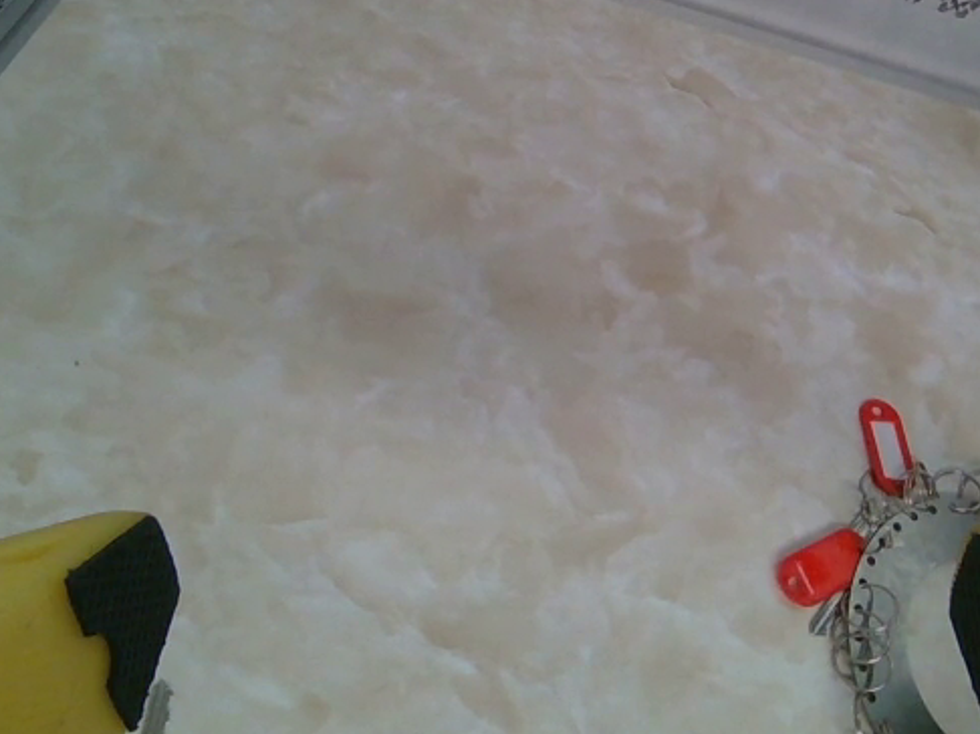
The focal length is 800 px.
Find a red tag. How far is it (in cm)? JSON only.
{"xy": [880, 422], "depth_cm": 39.5}
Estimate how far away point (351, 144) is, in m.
0.421
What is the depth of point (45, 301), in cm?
34.3
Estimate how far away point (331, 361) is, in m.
0.355
